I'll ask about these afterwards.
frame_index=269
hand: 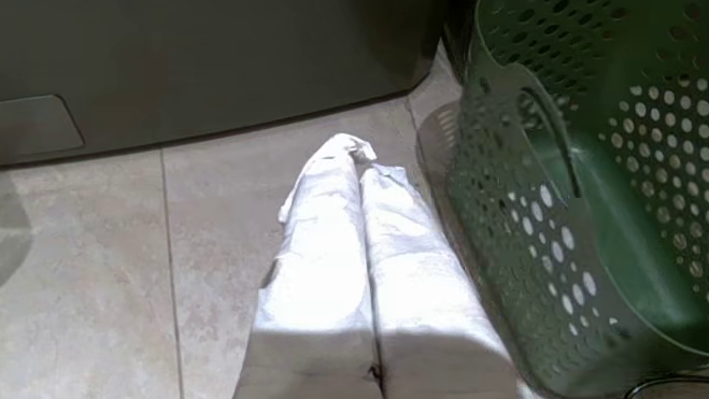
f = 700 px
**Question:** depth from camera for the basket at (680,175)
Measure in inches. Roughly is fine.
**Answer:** That's 32 inches.

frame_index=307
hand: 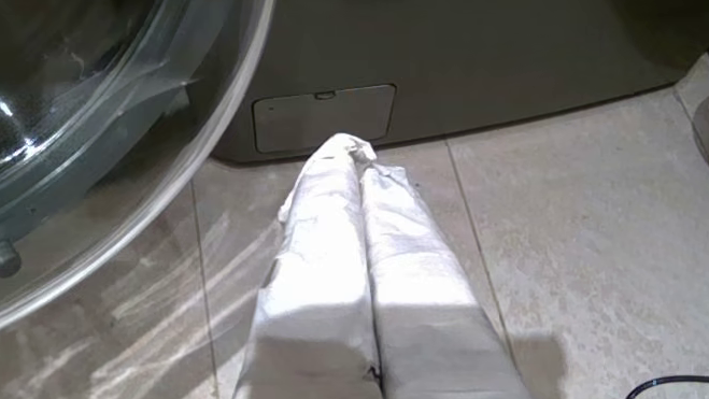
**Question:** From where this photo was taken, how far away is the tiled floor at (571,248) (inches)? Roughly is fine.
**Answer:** Its depth is about 35 inches.

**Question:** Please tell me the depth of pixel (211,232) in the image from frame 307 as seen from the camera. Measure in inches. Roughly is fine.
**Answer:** Close to 34 inches.

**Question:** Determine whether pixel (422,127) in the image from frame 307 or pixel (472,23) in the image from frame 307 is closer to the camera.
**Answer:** Pixel (472,23) in the image from frame 307 is closest.

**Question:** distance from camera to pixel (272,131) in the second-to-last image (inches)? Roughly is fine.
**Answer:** About 36 inches from the camera.

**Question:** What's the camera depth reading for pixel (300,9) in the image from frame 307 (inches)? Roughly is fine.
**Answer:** I'd say 26 inches.

